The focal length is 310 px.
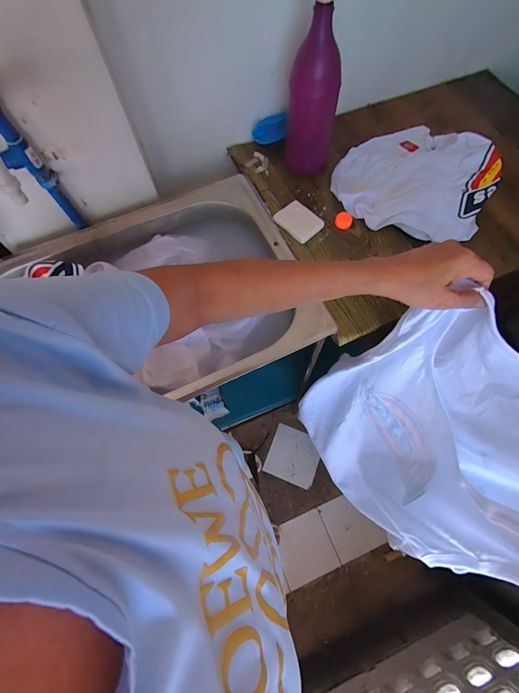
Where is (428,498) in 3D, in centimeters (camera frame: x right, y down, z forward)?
(27.2, 24.4, 49.1)

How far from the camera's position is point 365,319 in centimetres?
51.5

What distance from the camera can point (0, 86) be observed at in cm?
39.9

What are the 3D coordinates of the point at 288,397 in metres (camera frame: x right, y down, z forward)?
(0.096, 0.166, 0.991)

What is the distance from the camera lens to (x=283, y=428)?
4.134 ft

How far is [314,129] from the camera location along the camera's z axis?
561mm

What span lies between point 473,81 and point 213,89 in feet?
2.270

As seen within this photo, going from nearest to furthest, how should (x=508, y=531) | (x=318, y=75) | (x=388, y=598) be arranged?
(x=508, y=531)
(x=318, y=75)
(x=388, y=598)

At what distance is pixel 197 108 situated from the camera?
0.549 metres

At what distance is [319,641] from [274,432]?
0.660 m

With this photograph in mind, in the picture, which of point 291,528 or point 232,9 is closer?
point 232,9

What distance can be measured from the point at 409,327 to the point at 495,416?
0.147 m

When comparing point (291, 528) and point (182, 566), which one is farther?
point (291, 528)

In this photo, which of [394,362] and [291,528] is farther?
[291,528]

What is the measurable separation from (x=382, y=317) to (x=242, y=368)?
0.818ft

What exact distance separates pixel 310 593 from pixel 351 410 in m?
0.814

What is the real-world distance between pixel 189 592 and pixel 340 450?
67.7 centimetres

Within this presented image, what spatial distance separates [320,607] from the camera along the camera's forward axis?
40.26 inches

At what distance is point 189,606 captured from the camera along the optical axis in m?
0.155

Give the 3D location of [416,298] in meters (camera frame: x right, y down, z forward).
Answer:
(0.166, -0.051, 0.323)

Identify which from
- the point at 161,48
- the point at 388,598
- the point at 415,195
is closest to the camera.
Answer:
the point at 161,48

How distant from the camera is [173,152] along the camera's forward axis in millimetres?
664

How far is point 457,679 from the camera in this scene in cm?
77.7
